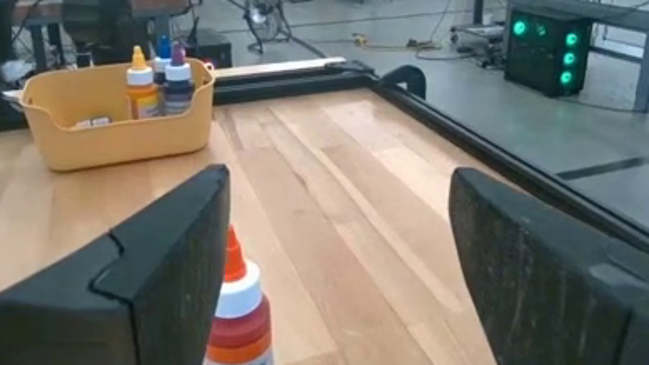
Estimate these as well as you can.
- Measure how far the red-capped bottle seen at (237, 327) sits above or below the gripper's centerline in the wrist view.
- Move 12 centimetres down.
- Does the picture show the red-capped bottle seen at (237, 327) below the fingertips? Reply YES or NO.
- YES.
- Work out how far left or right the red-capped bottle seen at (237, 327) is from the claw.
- For the red-capped bottle seen at (237, 327): 3 centimetres to the left.
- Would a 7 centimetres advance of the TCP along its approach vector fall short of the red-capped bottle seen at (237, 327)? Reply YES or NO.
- YES
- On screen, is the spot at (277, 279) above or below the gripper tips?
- The spot at (277, 279) appears below the gripper tips in the picture.
